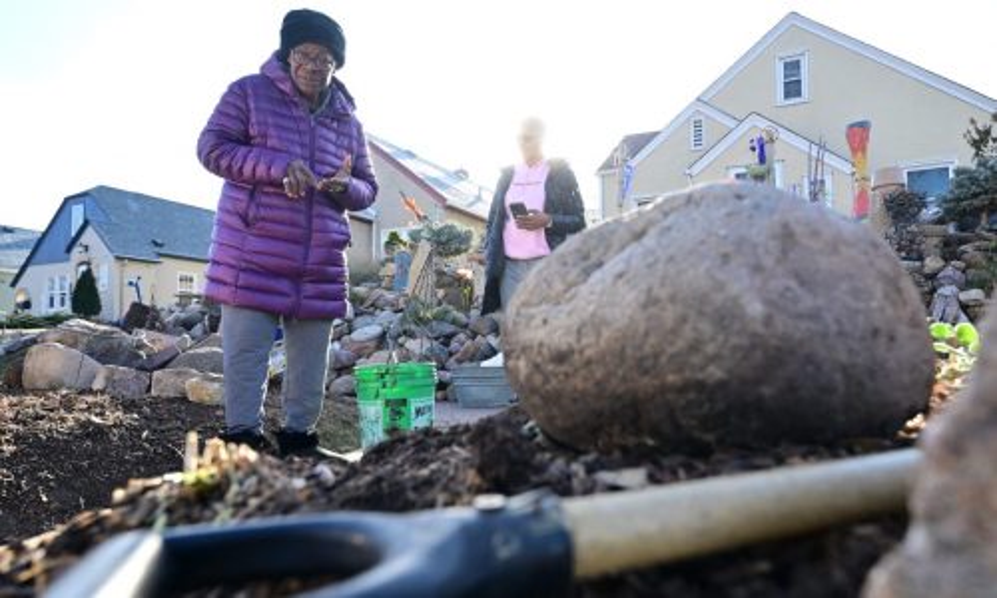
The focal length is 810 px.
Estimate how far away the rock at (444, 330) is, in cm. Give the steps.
Edge pixels: (427, 329), (461, 329)
Actual size ≈ 38.9 cm
Size in the image = 461 − 427 = 34 px
Depth = focal length × actual size ÷ size in the image = 810 × 38.9 ÷ 34 = 926.7 cm
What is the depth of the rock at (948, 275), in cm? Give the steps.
Edge pixels: (935, 277), (965, 277)
Actual size ≈ 32.6 cm
Size in the image = 965 − 935 = 30 px
Depth = focal length × actual size ÷ size in the image = 810 × 32.6 ÷ 30 = 880.2 cm
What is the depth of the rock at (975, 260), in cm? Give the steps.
Edge pixels: (959, 255), (991, 260)
Actual size ≈ 35.1 cm
Size in the image = √((991 − 959)² + (260 − 255)²) = 32 px
Depth = focal length × actual size ÷ size in the image = 810 × 35.1 ÷ 32 = 888.5 cm
